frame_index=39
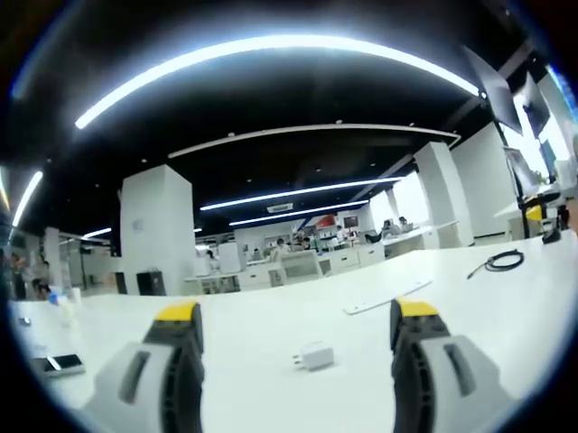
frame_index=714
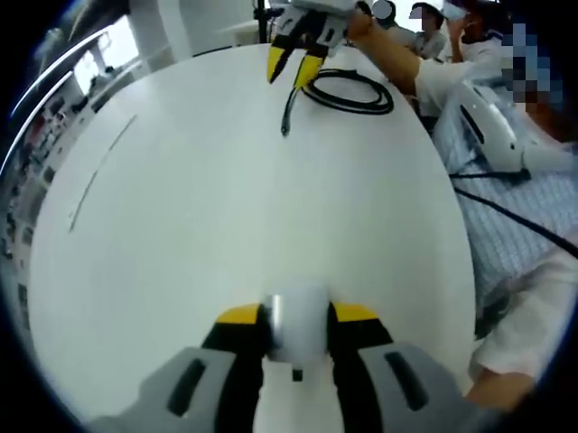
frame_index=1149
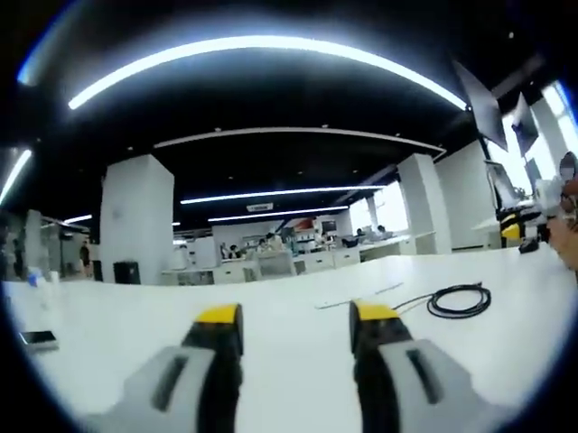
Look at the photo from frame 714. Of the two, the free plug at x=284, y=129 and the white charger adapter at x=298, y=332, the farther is the free plug.
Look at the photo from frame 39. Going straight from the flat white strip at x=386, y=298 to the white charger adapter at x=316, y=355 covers 1.1 ft.
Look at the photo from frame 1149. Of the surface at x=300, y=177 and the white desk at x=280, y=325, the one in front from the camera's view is the white desk at x=280, y=325.
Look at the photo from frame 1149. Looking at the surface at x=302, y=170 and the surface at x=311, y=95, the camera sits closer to the surface at x=311, y=95.
